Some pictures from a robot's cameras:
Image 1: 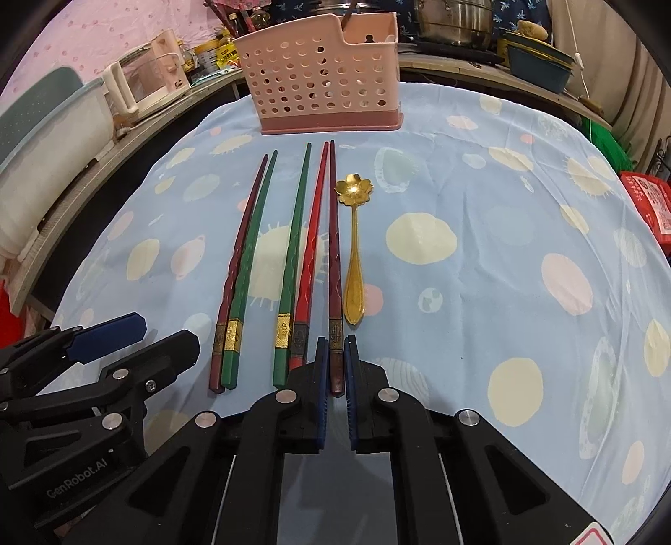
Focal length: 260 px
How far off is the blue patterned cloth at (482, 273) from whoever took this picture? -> 5.4 in
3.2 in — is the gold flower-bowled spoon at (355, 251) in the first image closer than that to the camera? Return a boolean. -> False
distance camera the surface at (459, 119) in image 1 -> 10.2 in
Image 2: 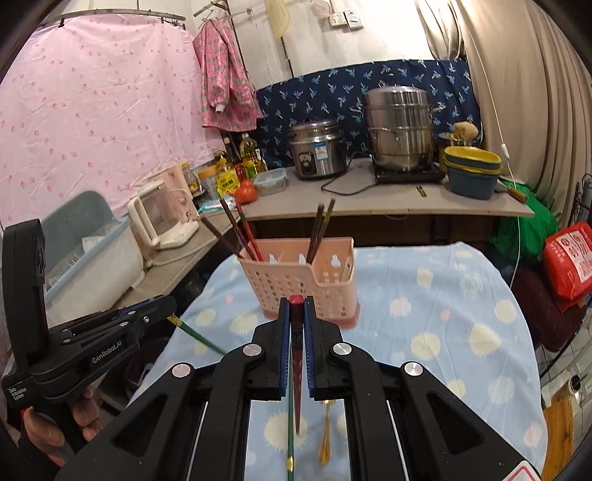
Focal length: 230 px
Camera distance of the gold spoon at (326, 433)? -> 9.2 in
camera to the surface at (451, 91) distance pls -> 28.1 in
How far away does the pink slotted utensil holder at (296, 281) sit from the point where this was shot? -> 13.7 in
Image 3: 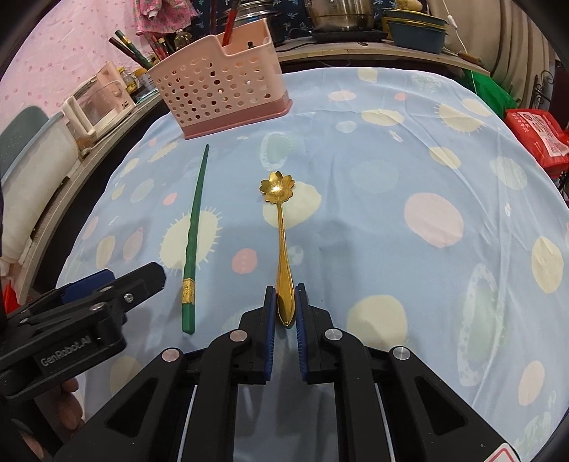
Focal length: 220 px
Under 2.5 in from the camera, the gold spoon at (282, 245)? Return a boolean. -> False
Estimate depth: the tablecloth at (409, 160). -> 6.4 in
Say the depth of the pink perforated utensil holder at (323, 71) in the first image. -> 8.4 in
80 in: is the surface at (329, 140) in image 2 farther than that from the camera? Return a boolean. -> False
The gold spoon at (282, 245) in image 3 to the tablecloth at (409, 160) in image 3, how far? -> 5.3 in
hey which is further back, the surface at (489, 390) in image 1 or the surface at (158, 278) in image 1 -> The surface at (158, 278) in image 1
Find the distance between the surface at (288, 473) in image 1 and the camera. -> 3.8 in
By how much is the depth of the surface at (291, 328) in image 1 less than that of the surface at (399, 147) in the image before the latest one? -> 22.8 in
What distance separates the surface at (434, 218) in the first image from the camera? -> 6.6 in
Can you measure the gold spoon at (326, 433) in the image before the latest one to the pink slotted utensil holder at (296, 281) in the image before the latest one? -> 9.2 in
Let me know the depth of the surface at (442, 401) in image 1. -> 4.1 in
